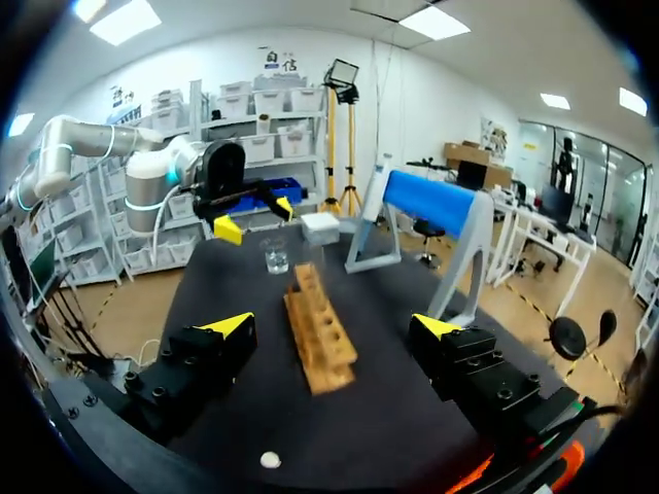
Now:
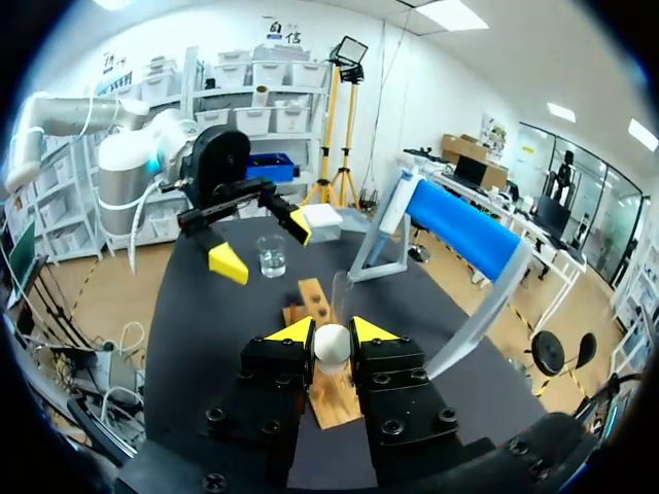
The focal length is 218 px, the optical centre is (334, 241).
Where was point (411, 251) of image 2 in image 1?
[423, 259]
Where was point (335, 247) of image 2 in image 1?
[336, 249]
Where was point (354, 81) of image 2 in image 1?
[350, 102]
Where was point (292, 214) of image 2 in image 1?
[279, 200]
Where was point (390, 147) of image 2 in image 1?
[394, 162]
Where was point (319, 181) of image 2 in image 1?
[327, 200]
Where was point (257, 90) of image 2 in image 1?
[260, 118]
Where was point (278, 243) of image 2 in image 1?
[280, 243]
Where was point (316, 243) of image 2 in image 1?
[318, 246]
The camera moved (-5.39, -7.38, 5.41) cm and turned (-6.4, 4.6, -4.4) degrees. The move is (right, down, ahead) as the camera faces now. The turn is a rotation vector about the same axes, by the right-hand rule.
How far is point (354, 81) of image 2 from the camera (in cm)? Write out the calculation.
Match in image 1: (350, 102)
Lens distortion: too large to triangulate
Estimated depth ~ 161.4 cm
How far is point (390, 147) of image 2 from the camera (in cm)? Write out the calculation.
Match in image 1: (394, 162)
Lens distortion: too large to triangulate
Estimated depth ~ 264.1 cm
